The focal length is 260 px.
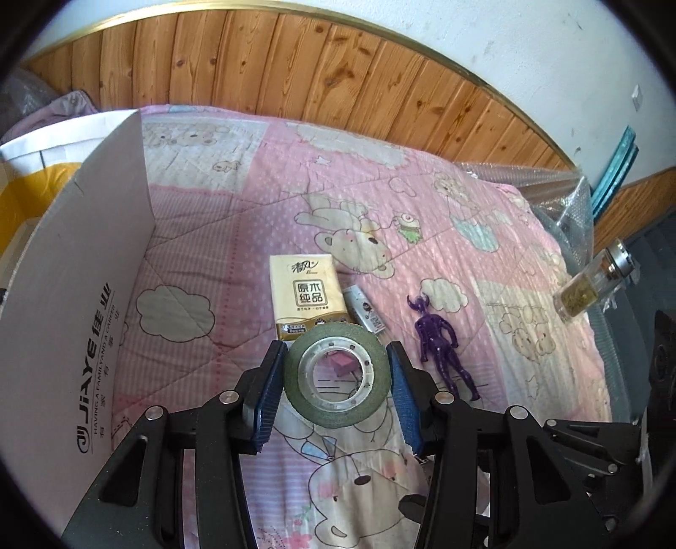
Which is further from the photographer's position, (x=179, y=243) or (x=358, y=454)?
(x=179, y=243)

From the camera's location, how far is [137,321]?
0.156 m

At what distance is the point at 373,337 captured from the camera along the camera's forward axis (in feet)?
0.383

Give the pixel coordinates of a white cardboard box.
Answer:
(84, 304)

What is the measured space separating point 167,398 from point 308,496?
113 mm

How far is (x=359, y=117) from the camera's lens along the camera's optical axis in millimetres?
444

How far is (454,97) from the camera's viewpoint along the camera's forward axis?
40.3 centimetres

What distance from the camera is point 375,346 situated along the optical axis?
11.5 centimetres

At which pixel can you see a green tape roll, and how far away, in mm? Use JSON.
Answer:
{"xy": [335, 376], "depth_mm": 184}

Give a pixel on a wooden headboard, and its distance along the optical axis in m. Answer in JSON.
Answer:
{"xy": [338, 80], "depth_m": 0.376}

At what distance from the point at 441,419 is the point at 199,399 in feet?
0.486

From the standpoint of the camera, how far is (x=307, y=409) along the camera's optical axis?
10.5 cm

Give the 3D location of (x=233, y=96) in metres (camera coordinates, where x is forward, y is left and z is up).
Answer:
(0.368, 0.187, 0.340)

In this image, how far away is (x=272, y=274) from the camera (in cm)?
19.2

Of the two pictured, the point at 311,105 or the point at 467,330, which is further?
the point at 311,105

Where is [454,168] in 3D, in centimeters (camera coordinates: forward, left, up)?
(51.4, -27.5, 25.5)

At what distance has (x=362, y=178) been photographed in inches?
14.08

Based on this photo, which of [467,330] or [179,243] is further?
[467,330]

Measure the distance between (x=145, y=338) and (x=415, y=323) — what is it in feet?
0.734

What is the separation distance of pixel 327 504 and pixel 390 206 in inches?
13.11

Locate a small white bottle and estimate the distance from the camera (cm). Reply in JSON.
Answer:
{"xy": [366, 315], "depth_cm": 21.3}

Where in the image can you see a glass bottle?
(592, 283)

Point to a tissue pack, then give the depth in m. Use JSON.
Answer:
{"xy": [306, 292], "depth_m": 0.189}
